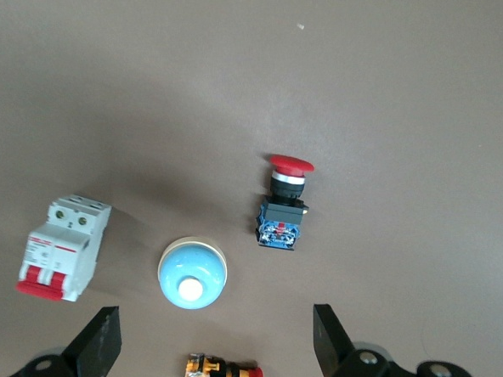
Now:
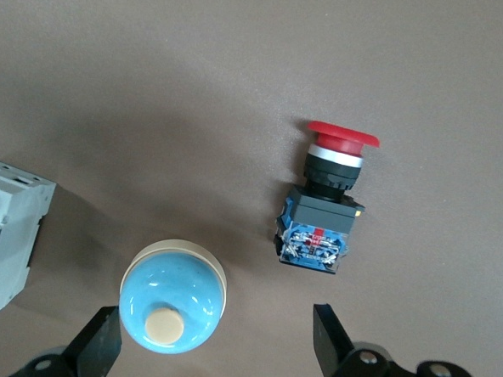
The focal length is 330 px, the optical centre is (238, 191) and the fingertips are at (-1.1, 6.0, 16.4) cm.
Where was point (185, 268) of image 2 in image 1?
[199, 253]
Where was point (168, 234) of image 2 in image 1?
[185, 233]
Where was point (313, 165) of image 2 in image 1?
[274, 184]
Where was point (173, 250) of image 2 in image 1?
[190, 243]
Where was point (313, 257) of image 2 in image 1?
[279, 241]
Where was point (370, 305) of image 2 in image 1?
[321, 269]
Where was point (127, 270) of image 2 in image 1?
[162, 258]
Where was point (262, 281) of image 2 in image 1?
[249, 259]
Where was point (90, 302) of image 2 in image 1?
[136, 282]
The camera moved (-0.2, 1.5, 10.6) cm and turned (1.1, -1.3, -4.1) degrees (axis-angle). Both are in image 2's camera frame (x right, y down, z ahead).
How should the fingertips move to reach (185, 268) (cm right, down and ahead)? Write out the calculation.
Match in image 1: (199, 253)
Lens distortion: small
Corrected for the turn = (199, 253) rotated by (-1.1, 1.3, 4.1) degrees = (202, 257)
Shift in x = 202 - 185 = 17 px
Pixels from centre = 202 - 238 = -36 px
Depth = (focal length * move right - pixels from centre * move ahead) / shift = (330 * (-0.2) - (-36) * 10.6) / 17 = (-66 - (-381.6)) / 17 = 315.6 / 17 = 18.6 cm
Right of the camera = (x - centre x) * depth / focal length = (185 - 238) * 18.6 / 330 = -3.0 cm
Down from the camera = (y - centre y) * depth / focal length = (268 - 191) * 18.6 / 330 = 4.3 cm
From the fingertips = (right, down, depth) - fingertips = (-3.0, 4.3, 18.6) - (-1.1, 6.0, 16.4) = (-1.9, -1.7, 2.2) cm
Between the fingers? no
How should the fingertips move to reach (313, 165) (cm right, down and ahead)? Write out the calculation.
Match in image 1: (274, 184)
Lens distortion: small
Corrected for the turn = (274, 184) rotated by (-1.1, 1.3, 4.1) degrees = (282, 193)
Shift in x = 282 - 313 = -31 px
Pixels from centre = 282 - 238 = 44 px
Depth = (focal length * move right - pixels from centre * move ahead) / shift = (330 * (-0.2) - 44 * 10.6) / (-31) = (-66 - 466.4) / (-31) = -532.4 / (-31) = 17.2 cm
Right of the camera = (x - centre x) * depth / focal length = (313 - 238) * 17.2 / 330 = 3.9 cm
Down from the camera = (y - centre y) * depth / focal length = (165 - 191) * 17.2 / 330 = -1.4 cm
From the fingertips = (right, down, depth) - fingertips = (3.9, -1.4, 17.2) - (-1.1, 6.0, 16.4) = (5.0, -7.4, 0.8) cm
Between the fingers? no
